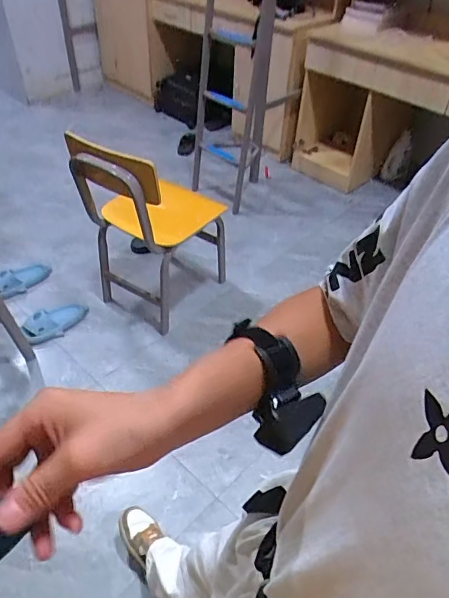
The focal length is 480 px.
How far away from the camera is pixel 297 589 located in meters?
0.348

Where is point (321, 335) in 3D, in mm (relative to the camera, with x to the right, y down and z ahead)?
(90, 34, 445)

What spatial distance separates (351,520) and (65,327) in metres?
1.620

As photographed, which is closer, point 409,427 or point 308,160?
point 409,427

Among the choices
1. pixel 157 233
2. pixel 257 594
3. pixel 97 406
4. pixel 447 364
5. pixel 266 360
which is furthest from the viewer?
pixel 157 233

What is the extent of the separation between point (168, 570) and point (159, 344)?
0.839 m

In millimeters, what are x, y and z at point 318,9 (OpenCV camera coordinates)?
(456, -1412, 2331)

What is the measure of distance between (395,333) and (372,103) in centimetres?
224.1

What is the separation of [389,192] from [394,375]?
245.5 cm

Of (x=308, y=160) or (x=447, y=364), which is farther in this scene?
(x=308, y=160)

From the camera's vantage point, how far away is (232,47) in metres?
2.345

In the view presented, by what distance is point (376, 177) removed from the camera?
250.7 centimetres

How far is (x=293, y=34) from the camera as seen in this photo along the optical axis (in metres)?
2.230

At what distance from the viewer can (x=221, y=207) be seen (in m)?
1.701

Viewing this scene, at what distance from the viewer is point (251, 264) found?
2.097 metres

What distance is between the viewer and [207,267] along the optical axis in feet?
6.994

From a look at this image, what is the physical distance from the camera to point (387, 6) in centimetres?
214.1

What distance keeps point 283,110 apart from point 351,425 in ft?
7.674

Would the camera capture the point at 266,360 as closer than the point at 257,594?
Yes

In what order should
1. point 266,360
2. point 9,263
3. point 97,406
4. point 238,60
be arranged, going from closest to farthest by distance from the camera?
point 97,406 < point 266,360 < point 9,263 < point 238,60

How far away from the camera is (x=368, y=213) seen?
242.4cm

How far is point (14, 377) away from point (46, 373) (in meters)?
0.107

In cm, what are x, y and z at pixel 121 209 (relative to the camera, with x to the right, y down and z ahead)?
(-35.2, -30.4, 163.0)
